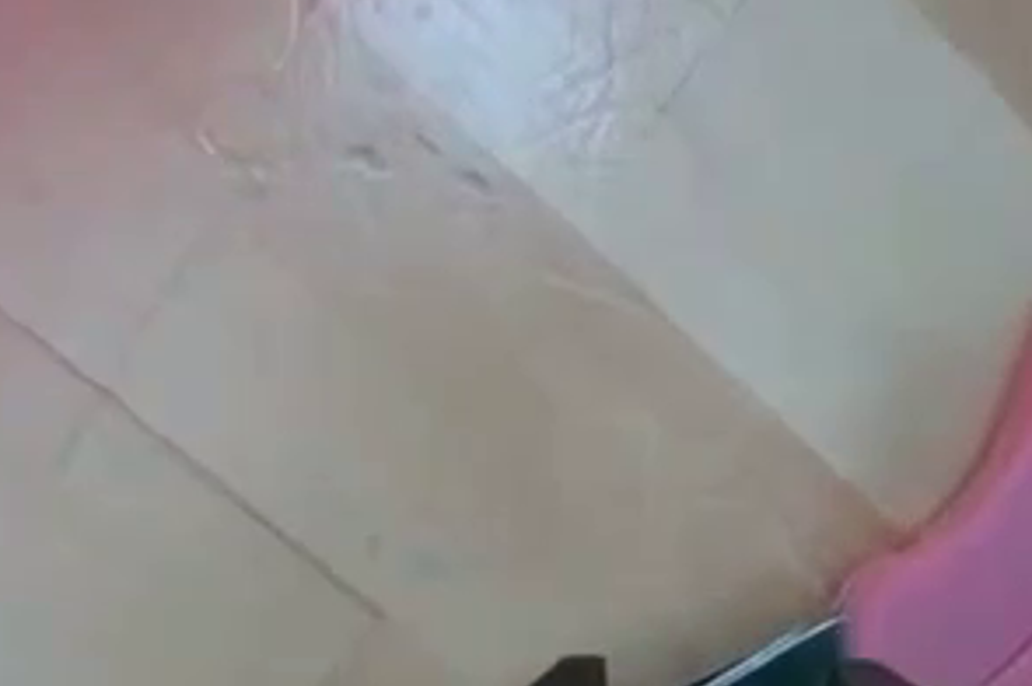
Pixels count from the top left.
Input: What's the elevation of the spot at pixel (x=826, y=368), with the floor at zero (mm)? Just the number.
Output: 0
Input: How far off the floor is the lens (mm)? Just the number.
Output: 122
